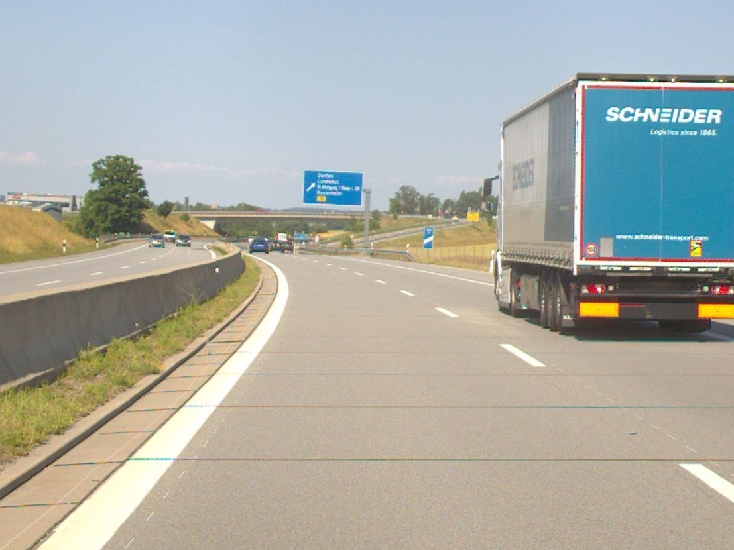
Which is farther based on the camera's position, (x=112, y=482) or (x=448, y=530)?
(x=112, y=482)

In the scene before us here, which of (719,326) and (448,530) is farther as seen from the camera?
(719,326)

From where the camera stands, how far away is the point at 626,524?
478 inches

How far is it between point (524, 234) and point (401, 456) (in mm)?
30632

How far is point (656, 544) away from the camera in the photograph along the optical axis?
11.3m

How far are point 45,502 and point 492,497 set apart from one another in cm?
262

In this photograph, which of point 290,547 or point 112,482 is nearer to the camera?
point 290,547

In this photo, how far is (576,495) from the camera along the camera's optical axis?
13.6 meters

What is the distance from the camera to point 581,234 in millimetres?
35289

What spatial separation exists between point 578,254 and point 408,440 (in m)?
18.5

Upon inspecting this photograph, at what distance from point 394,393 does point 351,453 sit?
5.96 metres

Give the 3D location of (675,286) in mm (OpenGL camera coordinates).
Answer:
(4459, -164, -32789)

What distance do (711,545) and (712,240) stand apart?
70.7ft

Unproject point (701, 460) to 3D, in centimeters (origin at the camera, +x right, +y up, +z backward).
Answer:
(230, -127, -1563)

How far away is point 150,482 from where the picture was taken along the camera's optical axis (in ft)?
46.4

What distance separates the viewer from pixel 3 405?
18.0 metres

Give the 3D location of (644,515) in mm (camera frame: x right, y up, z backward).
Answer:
(1539, -1326, -12607)

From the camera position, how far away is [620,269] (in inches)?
1279

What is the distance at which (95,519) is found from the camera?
40.2 ft

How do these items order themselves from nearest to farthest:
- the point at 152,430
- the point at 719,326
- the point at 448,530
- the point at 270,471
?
the point at 448,530 → the point at 270,471 → the point at 152,430 → the point at 719,326

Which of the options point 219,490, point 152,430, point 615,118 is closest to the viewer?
point 219,490

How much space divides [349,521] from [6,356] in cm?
807

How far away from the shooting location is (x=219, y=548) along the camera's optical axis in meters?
11.2
